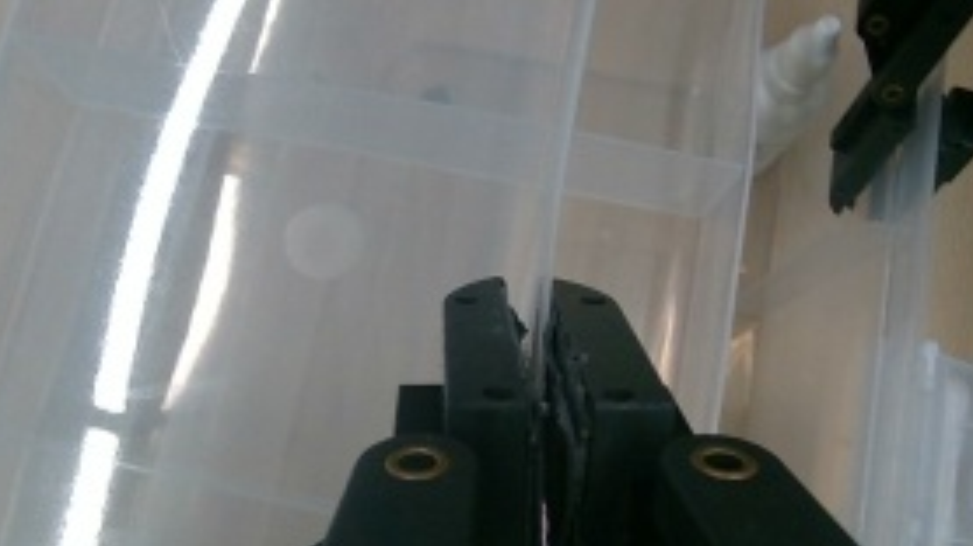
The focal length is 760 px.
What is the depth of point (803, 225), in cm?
30.5
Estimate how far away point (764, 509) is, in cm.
7.1
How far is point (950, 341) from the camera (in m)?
0.296
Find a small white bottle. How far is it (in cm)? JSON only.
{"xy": [796, 64], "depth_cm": 24.4}
